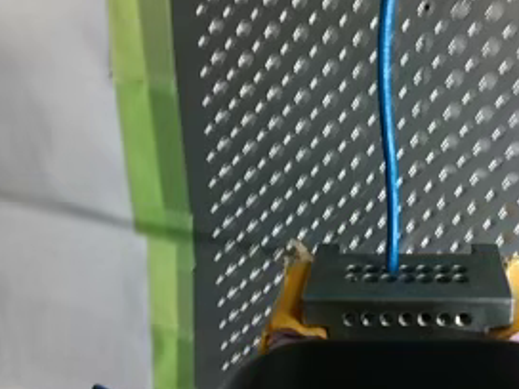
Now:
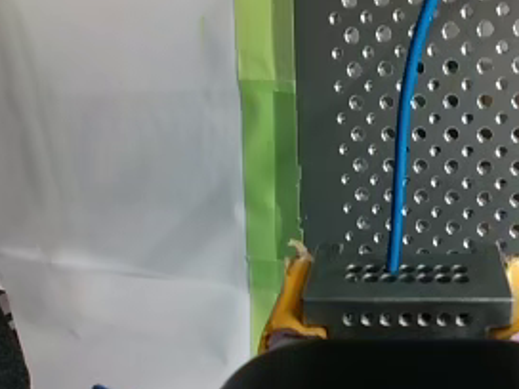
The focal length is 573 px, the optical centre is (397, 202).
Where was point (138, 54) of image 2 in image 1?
[74, 286]
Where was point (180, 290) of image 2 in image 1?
out of view
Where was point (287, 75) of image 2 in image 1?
[186, 331]
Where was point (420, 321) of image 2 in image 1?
moved
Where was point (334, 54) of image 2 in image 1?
[222, 325]
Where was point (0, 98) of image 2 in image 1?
out of view
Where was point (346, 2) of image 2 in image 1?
[231, 295]
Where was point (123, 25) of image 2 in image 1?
[63, 265]
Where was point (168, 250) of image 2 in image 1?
out of view
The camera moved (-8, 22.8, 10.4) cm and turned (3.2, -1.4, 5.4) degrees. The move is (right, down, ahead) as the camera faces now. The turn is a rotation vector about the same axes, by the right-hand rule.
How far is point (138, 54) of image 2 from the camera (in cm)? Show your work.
Match in image 1: (74, 286)
Lens distortion: small
Without the rotation = (74, 286) rotated by (-3.2, 1.4, -5.4) degrees = (99, 347)
Disparity in y = 347 − 54 = 293 px
Pixels from centre = 347 − 202 = 145 px
Depth = (focal length × move down − pixels from centre × move ahead) / disparity = (573 × 22.8 − 145 × 10.4) / 293 = (13064.4 − 1508) / 293 = 11556.4 / 293 = 39.4 cm
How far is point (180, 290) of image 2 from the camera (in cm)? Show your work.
Match in image 1: out of view, so can't triangulate
Depth by eye ≈ 44.7 cm
